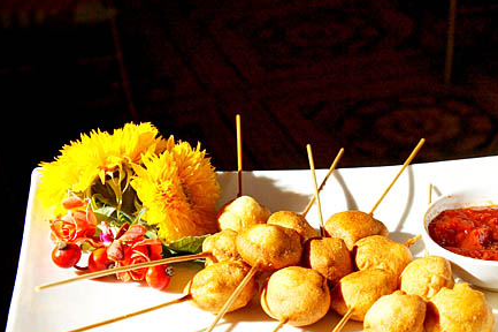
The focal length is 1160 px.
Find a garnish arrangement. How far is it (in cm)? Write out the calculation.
Position in the image: (129, 201)
Opposite edges: (46, 208), (219, 194)
Size in the image = sqrt((219 - 46)^2 + (208 - 194)^2) = 174 px
True size: about 9.2 cm
Depth = focal length * true size / size in the image = 1160 * 9.2 / 174 = 61.3 cm
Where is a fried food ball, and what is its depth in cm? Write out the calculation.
Position in the image: (220, 286)
Opposite edges: (185, 293), (253, 280)
Size in the image = sqrt((253 - 185)^2 + (293 - 280)^2) = 69 px
True size: about 3.4 cm
Depth = focal length * true size / size in the image = 1160 * 3.4 / 69 = 57.2 cm
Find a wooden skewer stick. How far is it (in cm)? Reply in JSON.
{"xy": [75, 331], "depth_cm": 56.2}
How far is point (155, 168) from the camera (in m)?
0.60
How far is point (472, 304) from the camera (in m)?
0.56
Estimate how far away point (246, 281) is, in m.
0.58
